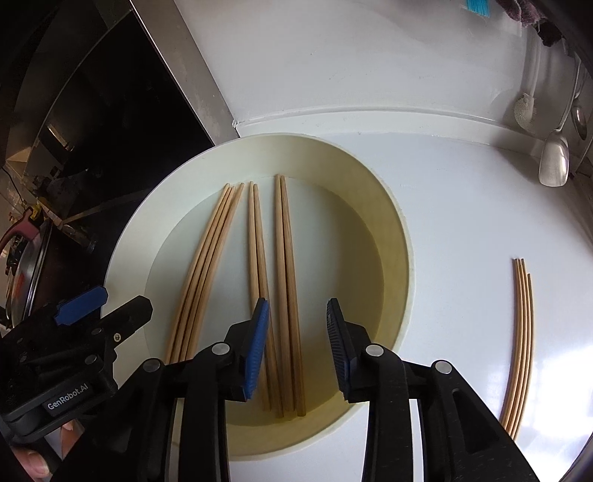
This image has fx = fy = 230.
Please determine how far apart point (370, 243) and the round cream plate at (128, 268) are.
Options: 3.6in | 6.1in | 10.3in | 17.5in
10.3in

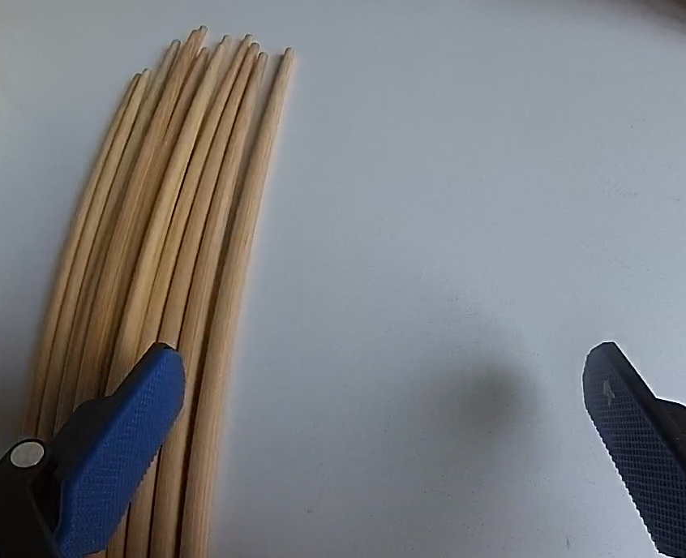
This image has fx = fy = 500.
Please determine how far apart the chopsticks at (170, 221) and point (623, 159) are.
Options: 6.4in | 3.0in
6.4in

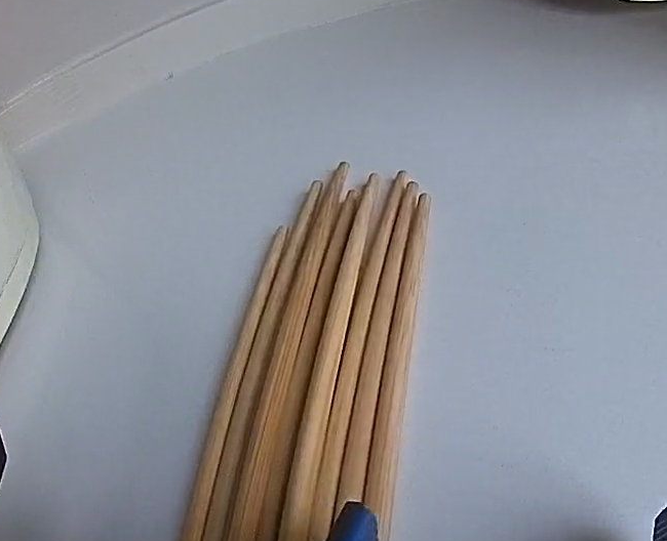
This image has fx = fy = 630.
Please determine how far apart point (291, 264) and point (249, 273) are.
0.8in

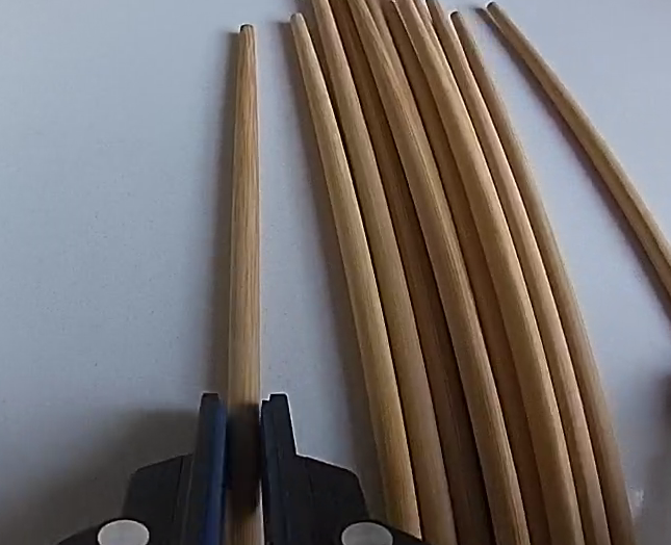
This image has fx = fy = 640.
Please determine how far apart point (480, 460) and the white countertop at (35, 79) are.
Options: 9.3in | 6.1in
6.1in

